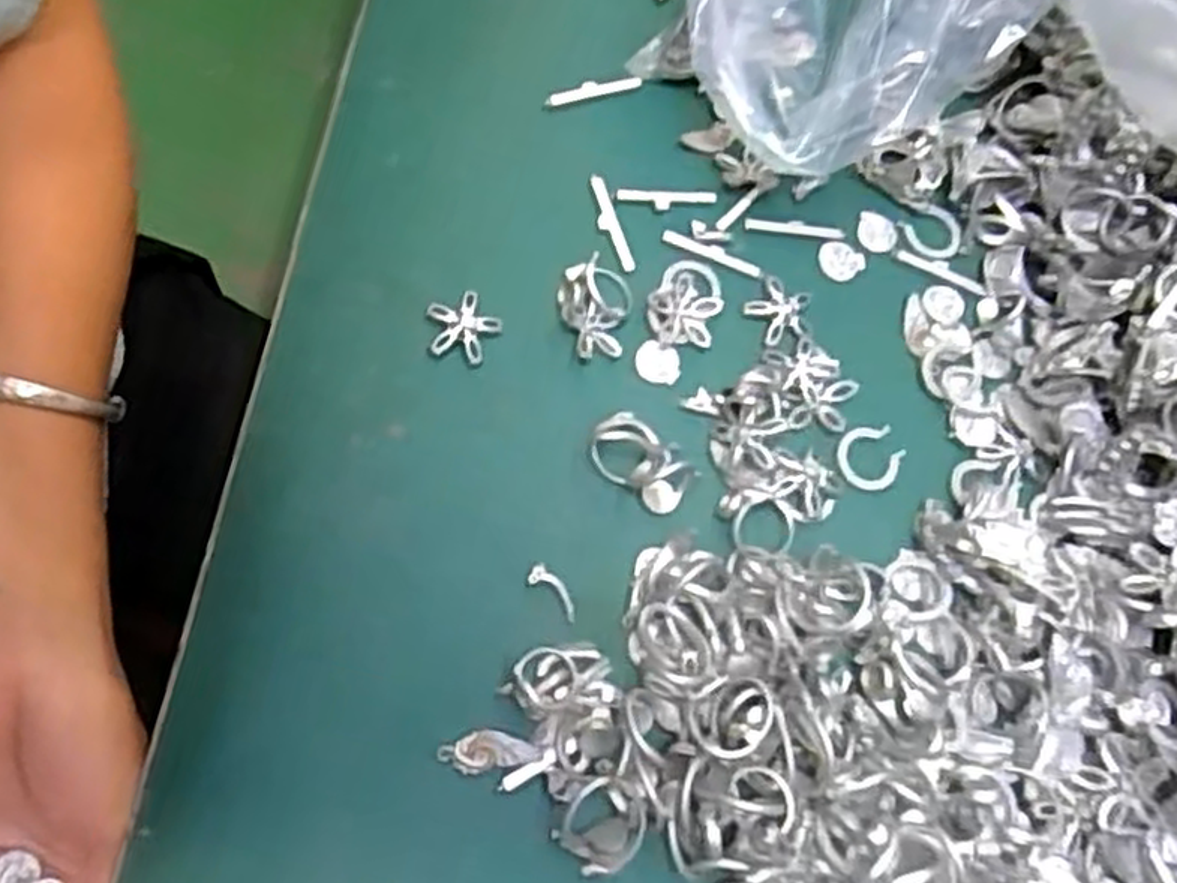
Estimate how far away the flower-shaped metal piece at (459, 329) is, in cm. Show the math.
Edges: (472, 290), (472, 368)
True size ~ 2.6 cm
Size in the image = 368 - 290 = 78 px
Focal length ~ 1030 px
Distance = focal length * true size / size in the image = 1030 * 2.6 / 78 = 34.3 cm
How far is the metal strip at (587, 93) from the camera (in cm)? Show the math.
Edges: (545, 101), (641, 79)
True size ~ 3.7 cm
Size in the image = sqrt((641 - 545)**2 + (101 - 79)**2) = 98 px
Distance = focal length * true size / size in the image = 1030 * 3.7 / 98 = 38.9 cm
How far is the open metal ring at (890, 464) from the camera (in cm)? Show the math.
Edges: (835, 455), (904, 455)
True size ~ 2.4 cm
Size in the image = 904 - 835 = 69 px
Distance = focal length * true size / size in the image = 1030 * 2.4 / 69 = 35.8 cm
